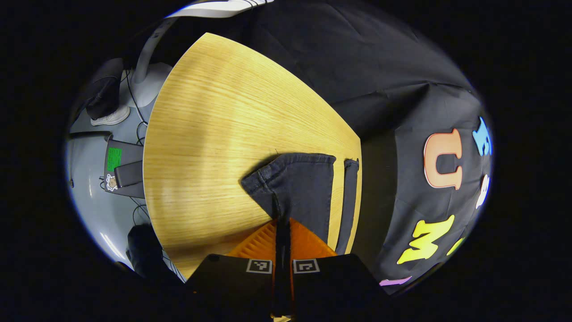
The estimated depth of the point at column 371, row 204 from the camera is 573 millimetres.
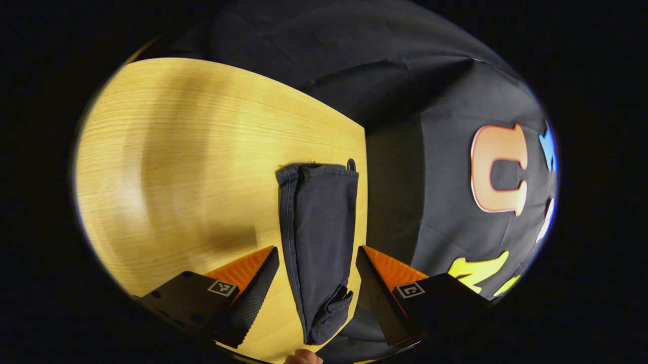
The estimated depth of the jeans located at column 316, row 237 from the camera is 235 millimetres.
